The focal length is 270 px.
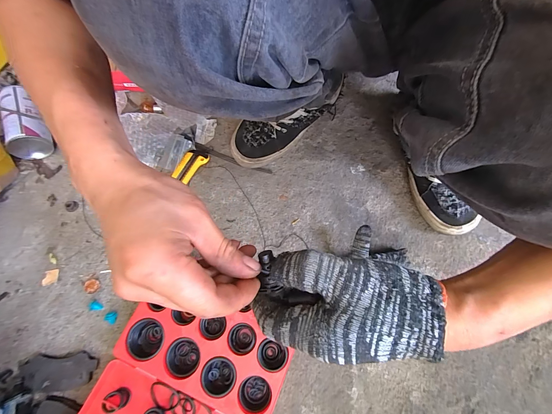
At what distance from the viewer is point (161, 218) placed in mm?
162

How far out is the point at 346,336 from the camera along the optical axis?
16.0cm

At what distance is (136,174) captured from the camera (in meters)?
0.176

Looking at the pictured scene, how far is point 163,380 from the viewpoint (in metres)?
0.365

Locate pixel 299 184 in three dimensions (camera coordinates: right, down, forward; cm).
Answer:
(4.4, -4.1, 49.2)

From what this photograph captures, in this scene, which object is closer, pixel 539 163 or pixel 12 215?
pixel 539 163

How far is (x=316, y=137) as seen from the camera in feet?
1.708

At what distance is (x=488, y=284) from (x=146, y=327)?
0.422 meters

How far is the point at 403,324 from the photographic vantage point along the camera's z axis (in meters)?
0.158

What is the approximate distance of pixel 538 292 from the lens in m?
0.153

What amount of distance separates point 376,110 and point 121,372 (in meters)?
0.620

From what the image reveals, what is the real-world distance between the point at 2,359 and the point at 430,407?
2.087 feet

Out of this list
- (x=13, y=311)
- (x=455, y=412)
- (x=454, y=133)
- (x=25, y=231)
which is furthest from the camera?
(x=25, y=231)

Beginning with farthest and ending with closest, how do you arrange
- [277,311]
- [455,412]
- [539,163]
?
[455,412] > [277,311] > [539,163]

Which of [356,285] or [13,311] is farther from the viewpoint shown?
[13,311]

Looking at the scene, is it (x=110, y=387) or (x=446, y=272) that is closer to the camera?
(x=110, y=387)

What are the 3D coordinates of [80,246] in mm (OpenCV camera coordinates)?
(-337, 68, 464)

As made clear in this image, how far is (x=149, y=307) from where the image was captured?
38.6 centimetres

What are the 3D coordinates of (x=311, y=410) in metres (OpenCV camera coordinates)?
(0.050, 0.288, 0.379)

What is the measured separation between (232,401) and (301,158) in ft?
1.292

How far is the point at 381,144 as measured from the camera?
507 mm

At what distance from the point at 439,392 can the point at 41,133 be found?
79.4cm

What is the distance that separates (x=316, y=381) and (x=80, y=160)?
15.85 inches
